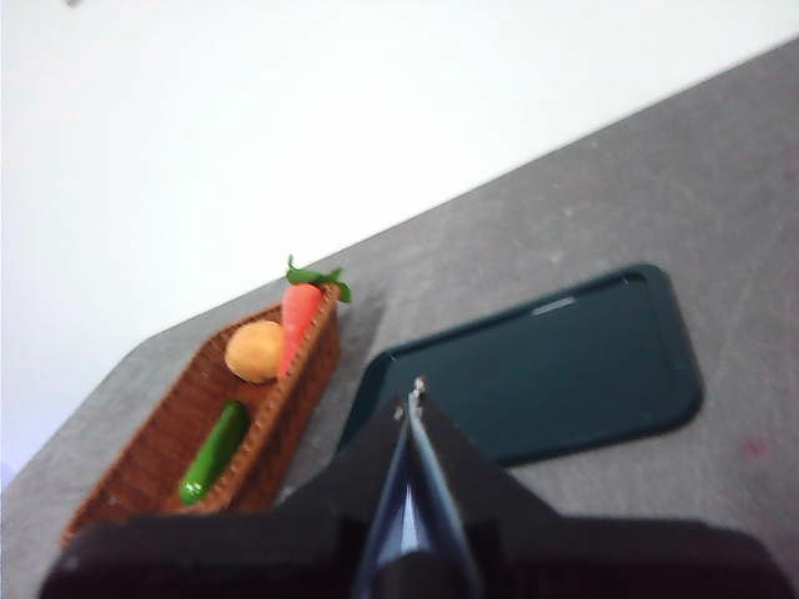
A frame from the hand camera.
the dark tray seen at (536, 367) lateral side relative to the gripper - right
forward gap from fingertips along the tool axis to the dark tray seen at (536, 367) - 26.0 cm
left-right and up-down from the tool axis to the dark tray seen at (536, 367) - right: 9.2 cm, then down: 12.4 cm
